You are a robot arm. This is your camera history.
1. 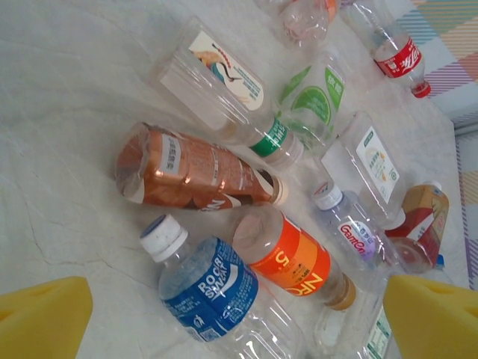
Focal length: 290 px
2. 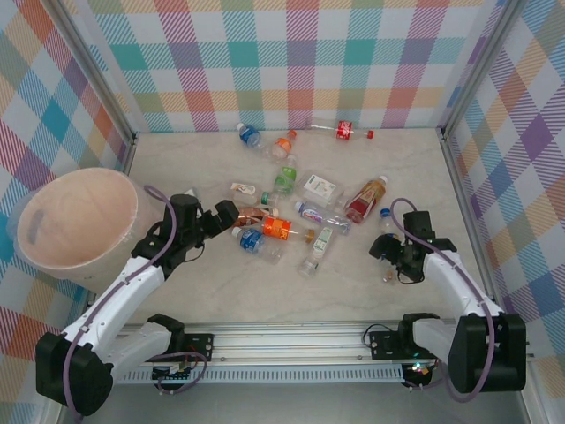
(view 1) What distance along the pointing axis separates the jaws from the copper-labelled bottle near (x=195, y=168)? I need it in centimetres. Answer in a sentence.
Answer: That'd be 12.2 cm.
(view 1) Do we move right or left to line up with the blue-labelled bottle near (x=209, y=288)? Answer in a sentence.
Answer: The answer is left.
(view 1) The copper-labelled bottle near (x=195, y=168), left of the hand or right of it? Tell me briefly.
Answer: Confirmed: left.
